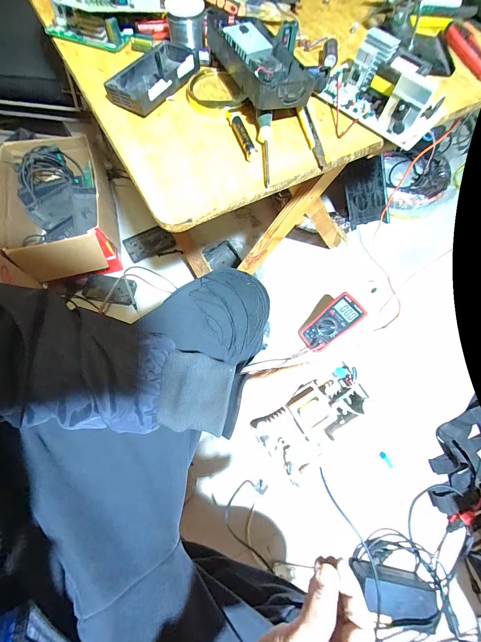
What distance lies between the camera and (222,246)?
0.886 meters

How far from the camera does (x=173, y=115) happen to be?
37.4 centimetres

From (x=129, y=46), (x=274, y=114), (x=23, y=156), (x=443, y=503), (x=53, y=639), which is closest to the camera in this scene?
(x=53, y=639)

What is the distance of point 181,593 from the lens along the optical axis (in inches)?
11.58

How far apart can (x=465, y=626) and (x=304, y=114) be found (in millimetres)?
1050

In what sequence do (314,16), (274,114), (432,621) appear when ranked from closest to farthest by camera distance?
1. (274,114)
2. (314,16)
3. (432,621)

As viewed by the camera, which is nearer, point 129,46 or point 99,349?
point 99,349

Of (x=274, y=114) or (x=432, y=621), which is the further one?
(x=432, y=621)

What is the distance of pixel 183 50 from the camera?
1.287 ft

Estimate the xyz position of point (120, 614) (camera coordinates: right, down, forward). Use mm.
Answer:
(-110, 270, 253)

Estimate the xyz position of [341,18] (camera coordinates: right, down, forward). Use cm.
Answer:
(17.6, -52.5, 47.6)

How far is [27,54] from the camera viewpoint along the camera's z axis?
0.672 meters

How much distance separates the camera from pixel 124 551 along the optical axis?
10.61 inches

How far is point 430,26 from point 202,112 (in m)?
0.422

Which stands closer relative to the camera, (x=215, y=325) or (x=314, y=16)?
(x=215, y=325)

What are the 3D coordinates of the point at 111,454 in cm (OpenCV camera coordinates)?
(-14.4, 15.0, 30.8)

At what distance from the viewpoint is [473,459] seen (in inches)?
28.13

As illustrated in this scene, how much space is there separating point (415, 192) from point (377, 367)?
0.650 meters

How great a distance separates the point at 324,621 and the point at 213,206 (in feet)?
1.285

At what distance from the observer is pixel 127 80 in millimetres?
371

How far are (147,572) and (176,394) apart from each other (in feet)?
0.596

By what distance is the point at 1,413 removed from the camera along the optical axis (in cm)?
24.5

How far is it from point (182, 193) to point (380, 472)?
80.0cm
